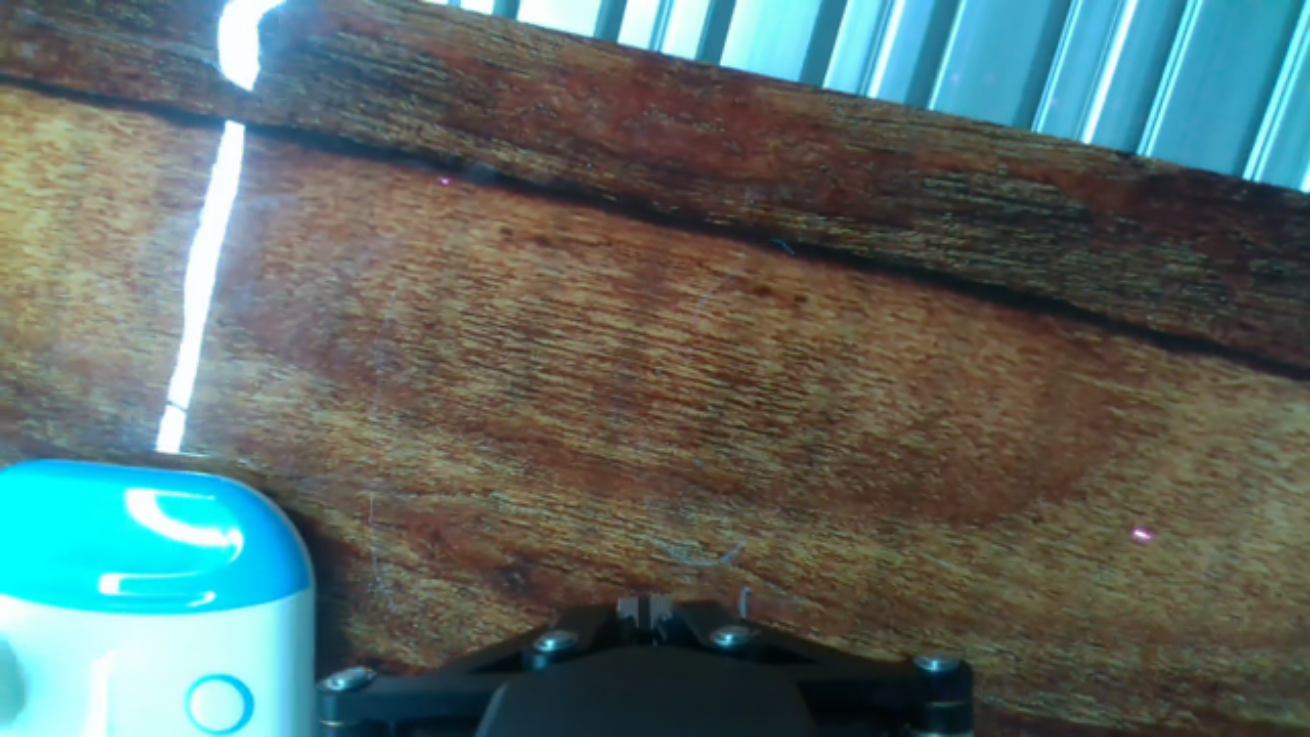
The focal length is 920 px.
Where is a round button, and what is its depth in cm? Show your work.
Location: (215, 703)
Endpoints: (187, 704), (252, 704)
Apparent span = 252 - 187 = 65 px
Actual span ≈ 2.6 cm
Depth = focal length × actual span / apparent span = 920 × 2.6 / 65 = 36.8 cm
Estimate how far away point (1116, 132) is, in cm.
33.9
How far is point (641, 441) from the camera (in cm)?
37.1
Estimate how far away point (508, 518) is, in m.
0.381
